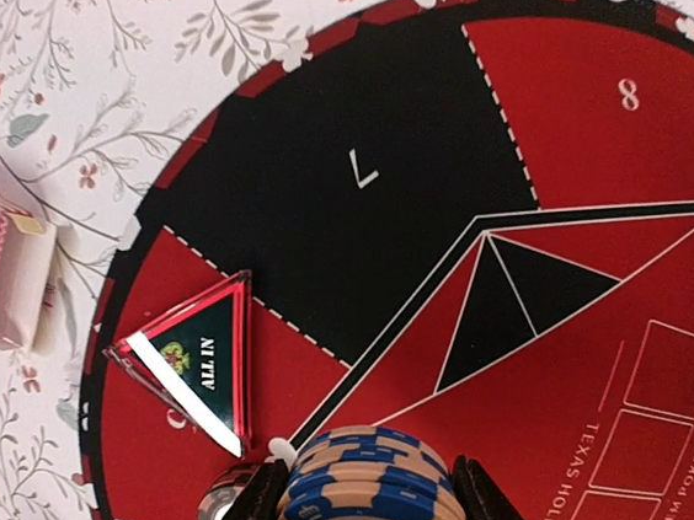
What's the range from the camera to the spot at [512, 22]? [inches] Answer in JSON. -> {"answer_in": 5.6}
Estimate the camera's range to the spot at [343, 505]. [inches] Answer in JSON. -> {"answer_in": 2.6}
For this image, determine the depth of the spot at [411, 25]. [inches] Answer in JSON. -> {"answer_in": 5.7}
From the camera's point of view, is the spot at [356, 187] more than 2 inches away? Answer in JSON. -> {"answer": true}
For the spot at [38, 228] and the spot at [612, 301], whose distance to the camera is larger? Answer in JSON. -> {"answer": "spot at [38, 228]"}
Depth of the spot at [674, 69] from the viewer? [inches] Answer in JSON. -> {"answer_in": 5.2}
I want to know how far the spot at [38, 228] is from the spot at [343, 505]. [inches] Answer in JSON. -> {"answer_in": 7.1}
